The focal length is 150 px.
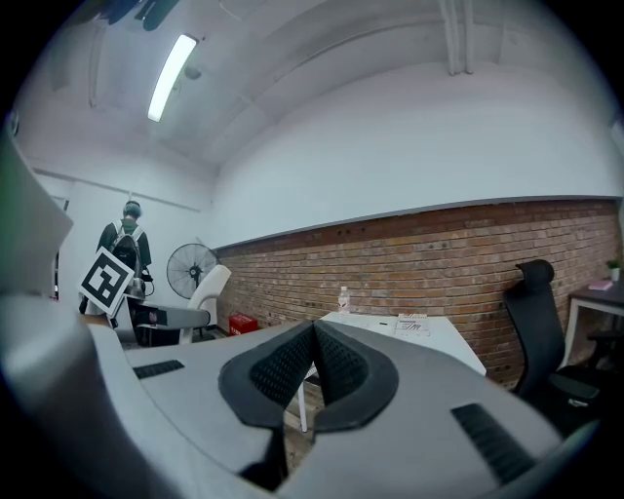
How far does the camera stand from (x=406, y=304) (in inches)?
33.27

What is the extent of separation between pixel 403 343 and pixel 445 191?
3.370 ft

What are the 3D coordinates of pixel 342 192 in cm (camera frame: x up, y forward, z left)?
(41.7, 104.3, -21.5)

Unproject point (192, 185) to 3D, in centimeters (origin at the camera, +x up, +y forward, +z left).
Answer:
(121.5, 224.4, 233.3)

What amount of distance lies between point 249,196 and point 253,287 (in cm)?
114.4

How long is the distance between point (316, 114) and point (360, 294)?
1.875m

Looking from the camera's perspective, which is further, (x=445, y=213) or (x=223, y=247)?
(x=223, y=247)

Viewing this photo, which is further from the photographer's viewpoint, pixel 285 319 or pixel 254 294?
pixel 254 294

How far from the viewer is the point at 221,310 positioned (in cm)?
212.7

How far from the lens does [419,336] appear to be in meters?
0.538

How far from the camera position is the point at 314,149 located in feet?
4.091

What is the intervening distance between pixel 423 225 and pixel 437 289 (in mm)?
427

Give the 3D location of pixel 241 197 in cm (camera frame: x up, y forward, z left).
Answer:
(71.0, 186.1, 100.1)

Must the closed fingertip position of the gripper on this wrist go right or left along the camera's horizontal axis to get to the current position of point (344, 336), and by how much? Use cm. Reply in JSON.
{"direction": "right", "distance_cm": 2.6}

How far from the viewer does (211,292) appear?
0.200 metres

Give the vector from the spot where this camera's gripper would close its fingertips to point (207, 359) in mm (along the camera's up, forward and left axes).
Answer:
(-1, -54, 45)

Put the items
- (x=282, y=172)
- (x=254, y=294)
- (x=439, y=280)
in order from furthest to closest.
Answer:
1. (x=254, y=294)
2. (x=282, y=172)
3. (x=439, y=280)

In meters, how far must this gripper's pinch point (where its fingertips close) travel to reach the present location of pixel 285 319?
1.440

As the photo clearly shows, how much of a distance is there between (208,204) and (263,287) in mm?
2217

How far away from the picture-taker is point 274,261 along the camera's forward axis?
1.532m

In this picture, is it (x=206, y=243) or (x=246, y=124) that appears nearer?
(x=246, y=124)

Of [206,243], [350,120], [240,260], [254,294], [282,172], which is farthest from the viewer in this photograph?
[206,243]

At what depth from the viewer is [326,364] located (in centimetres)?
8.7

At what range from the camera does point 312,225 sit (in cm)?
115.5

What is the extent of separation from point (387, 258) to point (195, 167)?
11.844ft

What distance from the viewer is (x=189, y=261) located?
5.767ft

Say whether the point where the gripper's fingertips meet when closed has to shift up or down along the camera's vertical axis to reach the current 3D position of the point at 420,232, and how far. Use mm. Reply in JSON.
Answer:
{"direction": "up", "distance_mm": 161}
